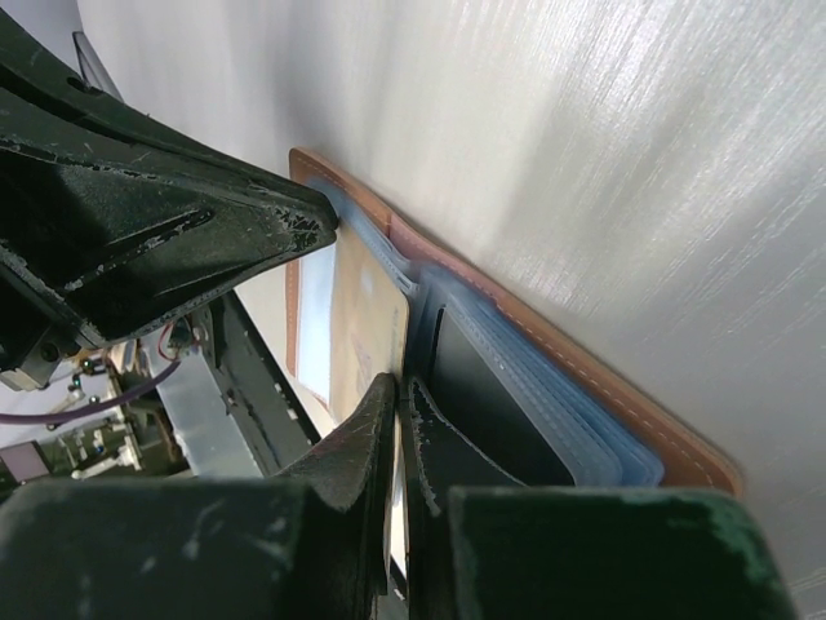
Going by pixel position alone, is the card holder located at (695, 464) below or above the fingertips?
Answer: below
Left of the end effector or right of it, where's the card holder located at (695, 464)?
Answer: right
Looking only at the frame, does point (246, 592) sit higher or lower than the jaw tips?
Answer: lower
